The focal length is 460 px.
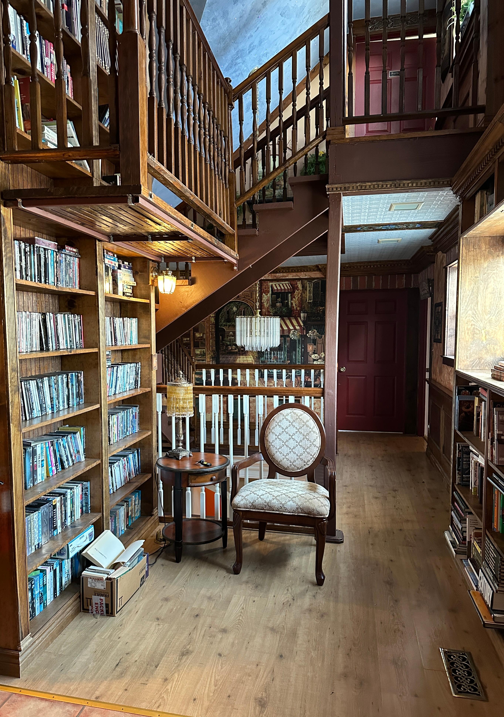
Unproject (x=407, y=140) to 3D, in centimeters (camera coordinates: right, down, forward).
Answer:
(108, -152, 321)

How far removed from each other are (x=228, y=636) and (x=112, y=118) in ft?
8.07

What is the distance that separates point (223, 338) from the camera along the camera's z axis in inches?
301

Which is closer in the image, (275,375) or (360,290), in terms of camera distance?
(275,375)

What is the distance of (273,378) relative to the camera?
19.7 ft

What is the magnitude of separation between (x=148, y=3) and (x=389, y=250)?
14.8 ft

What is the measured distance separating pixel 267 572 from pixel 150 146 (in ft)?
8.54

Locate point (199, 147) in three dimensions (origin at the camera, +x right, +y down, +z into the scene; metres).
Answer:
(-0.29, -1.18, 2.57)

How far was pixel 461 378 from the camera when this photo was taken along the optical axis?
11.2 feet

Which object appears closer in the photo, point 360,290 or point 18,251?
point 18,251

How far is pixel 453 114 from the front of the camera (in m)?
3.09

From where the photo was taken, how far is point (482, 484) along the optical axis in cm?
297

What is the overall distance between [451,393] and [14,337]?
4167 mm

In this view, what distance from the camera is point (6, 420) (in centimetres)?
204

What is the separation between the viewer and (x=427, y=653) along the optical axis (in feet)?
7.45

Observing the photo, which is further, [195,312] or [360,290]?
[360,290]

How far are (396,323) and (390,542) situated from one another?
4.25 meters

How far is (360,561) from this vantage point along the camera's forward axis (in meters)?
3.17

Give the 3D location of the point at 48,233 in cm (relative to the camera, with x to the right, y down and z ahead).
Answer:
(-118, -72, 268)

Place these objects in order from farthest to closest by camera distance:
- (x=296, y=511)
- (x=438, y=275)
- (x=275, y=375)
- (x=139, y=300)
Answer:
(x=438, y=275) > (x=275, y=375) > (x=139, y=300) > (x=296, y=511)

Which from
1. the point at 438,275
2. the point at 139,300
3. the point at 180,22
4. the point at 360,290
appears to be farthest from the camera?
the point at 360,290

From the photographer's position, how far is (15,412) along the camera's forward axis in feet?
6.82

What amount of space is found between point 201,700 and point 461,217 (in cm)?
326
